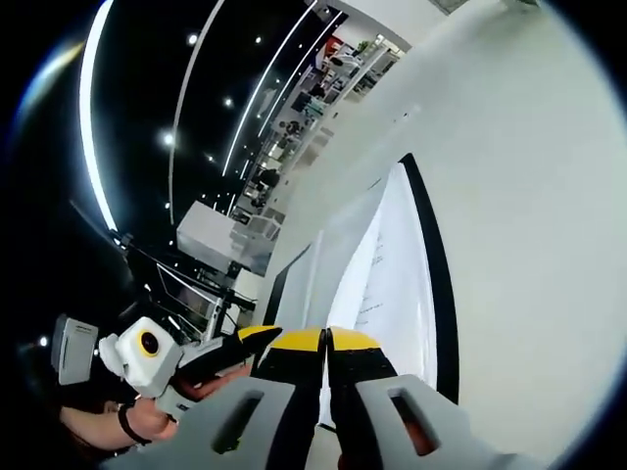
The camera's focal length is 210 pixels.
Point (364, 87) or point (464, 178): which one is farther away from the camera?
Answer: point (364, 87)
Which is the far one, point (376, 285) or point (288, 84)?
Answer: point (288, 84)
Pick the nearer of point (282, 410) and point (166, 279).
Answer: point (282, 410)
How much is the distance from point (259, 315) to point (376, 285)?
Answer: roughly 50.5cm
Distance between point (288, 84) and point (166, 279) please
Answer: roughly 561.0cm
Point (259, 315) — depth?
Answer: roughly 58.7cm
